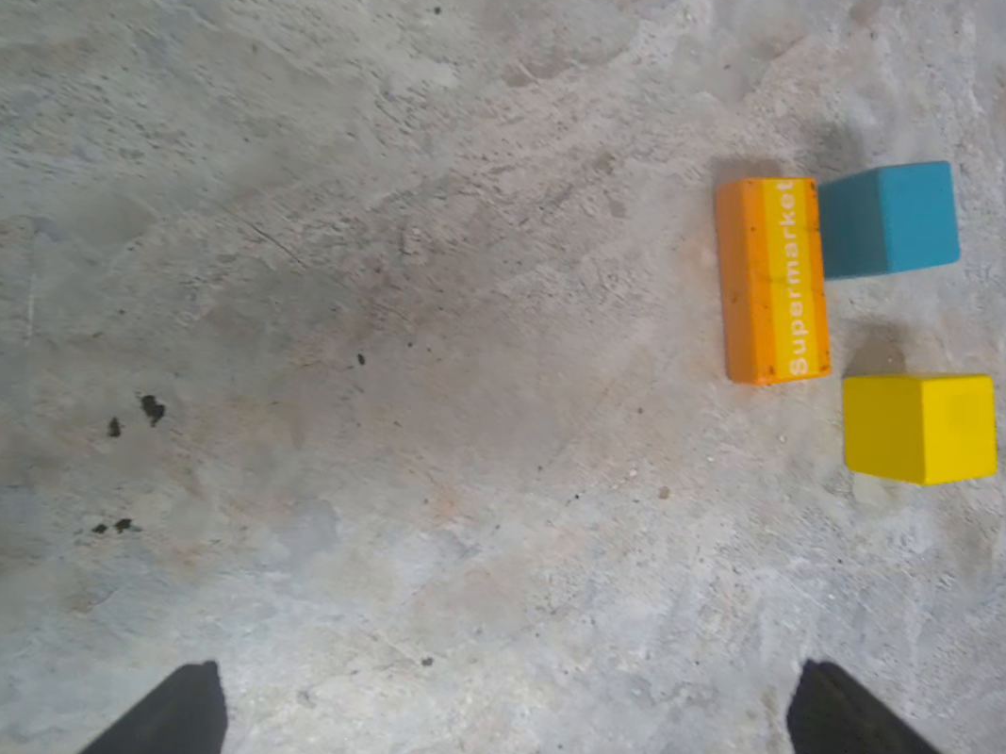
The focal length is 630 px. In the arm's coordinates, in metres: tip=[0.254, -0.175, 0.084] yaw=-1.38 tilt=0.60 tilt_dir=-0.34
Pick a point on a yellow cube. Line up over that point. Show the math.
Yellow cube: at (919, 427)
Spot straight below the gripper: (405, 552)
Gap right in the picture ≈ 0.150 m
Gap up in the picture ≈ 0.028 m
Picture right, in the arm's axes = (cos(yaw), sin(yaw)) = (cos(-1.38), sin(-1.38)) = (0.190, -0.982)
Picture up, in the arm's axes = (-sin(yaw), cos(yaw)) = (0.982, 0.190)
Move = gap right * picture right + gap up * picture up = 0.150 * (0.190, -0.982) + 0.028 * (0.982, 0.190) = (0.056, -0.142) m
New position = tip + move = (0.254, -0.175) + (0.056, -0.142) = (0.310, -0.317) m
Length of the move = sqrt(0.056^2 + (-0.142)^2) = 0.153 m
Lined up to begin with (within 0.02 m)? 0.153 >= 0.02, so no
